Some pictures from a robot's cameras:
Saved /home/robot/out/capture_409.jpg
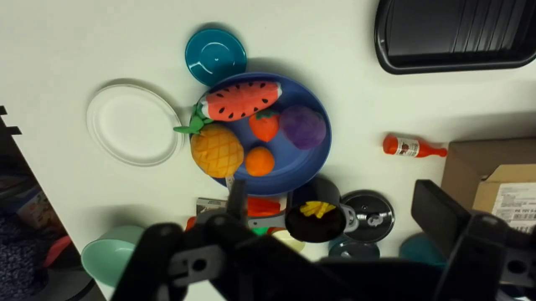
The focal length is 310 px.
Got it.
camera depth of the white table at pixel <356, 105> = 53.7 centimeters
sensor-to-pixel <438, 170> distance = 60.1 centimeters
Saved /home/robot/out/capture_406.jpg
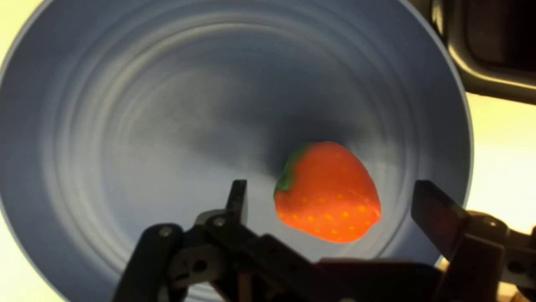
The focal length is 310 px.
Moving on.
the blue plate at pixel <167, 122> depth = 18.1 centimeters
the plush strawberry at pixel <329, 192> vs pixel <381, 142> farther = pixel <381, 142>
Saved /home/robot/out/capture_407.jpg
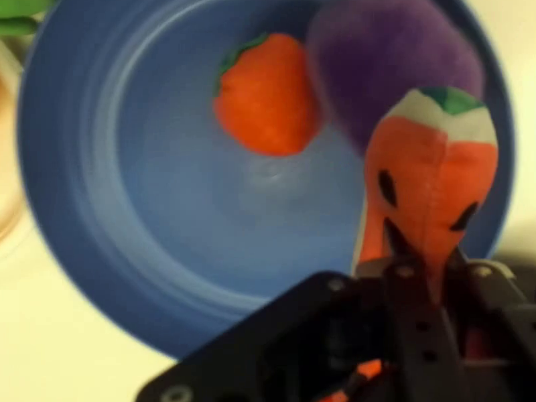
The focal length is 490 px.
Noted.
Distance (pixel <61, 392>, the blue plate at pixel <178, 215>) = 18.2 centimeters
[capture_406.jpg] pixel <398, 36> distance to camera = 14.7 centimeters
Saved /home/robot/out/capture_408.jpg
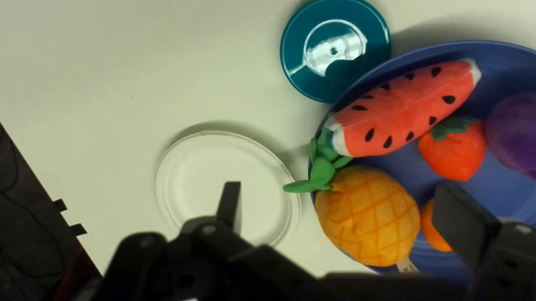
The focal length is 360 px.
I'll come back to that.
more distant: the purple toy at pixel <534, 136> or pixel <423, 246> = pixel <423, 246>
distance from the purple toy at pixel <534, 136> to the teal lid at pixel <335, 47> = 17.0 centimeters
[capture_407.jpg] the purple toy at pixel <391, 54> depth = 17.4 centimeters
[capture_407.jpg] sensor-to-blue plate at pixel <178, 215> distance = 30.3 centimeters
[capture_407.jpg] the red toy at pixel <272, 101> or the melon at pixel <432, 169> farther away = the red toy
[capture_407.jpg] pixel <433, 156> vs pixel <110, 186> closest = pixel <433, 156>
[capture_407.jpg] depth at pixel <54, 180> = 28.1 centimeters
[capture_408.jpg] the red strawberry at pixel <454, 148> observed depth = 29.3 centimeters
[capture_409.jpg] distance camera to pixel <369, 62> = 49.8 centimeters
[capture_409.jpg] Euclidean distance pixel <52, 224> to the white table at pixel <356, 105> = 119.5 centimeters
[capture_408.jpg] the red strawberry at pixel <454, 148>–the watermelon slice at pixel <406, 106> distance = 5.6 centimeters
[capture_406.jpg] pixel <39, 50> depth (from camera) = 14.4 centimeters
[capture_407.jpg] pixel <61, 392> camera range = 38.2 centimeters
